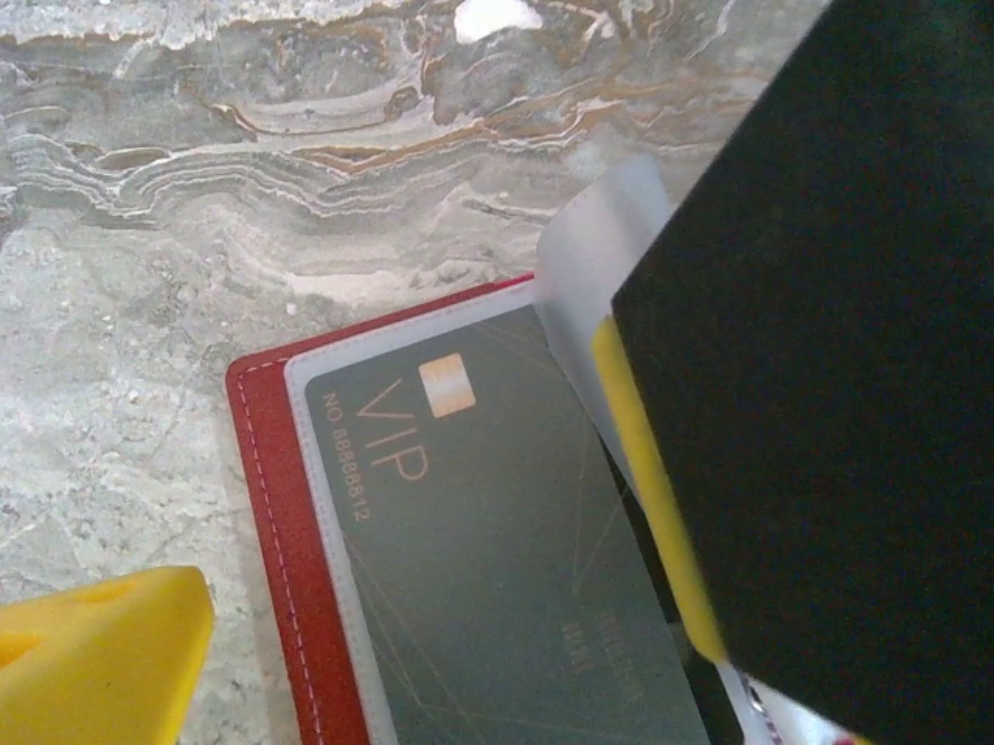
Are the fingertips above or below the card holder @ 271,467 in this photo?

below

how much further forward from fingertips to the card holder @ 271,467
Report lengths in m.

~0.029 meters

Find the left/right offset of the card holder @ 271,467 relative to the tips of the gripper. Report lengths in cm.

left by 4.7 centimeters

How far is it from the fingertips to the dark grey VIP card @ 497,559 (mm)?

~15 millimeters

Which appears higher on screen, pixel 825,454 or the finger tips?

pixel 825,454

